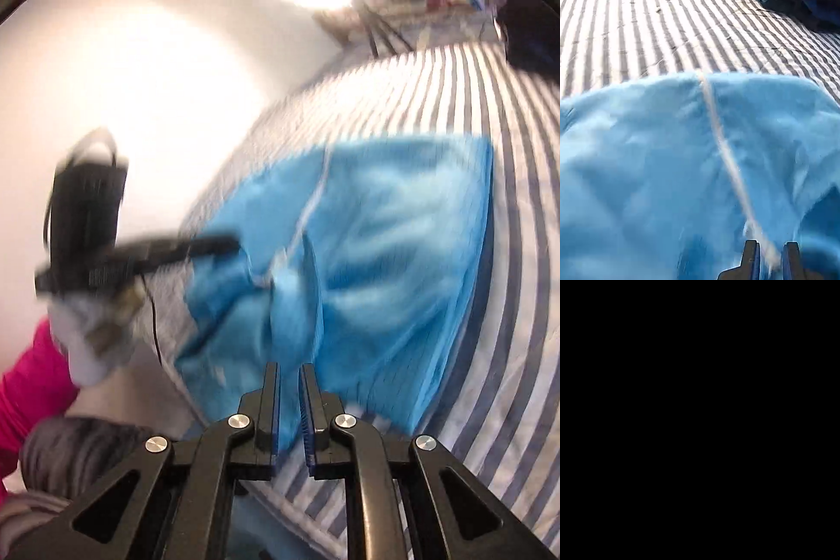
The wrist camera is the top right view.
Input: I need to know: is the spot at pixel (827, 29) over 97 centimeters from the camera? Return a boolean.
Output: False
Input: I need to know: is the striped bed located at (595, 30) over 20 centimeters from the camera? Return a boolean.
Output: True
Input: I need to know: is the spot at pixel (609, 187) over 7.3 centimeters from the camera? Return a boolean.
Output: True
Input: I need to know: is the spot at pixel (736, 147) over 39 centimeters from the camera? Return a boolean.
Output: False
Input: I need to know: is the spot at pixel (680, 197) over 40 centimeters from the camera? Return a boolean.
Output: False
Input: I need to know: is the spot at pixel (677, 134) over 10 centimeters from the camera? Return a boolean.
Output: True
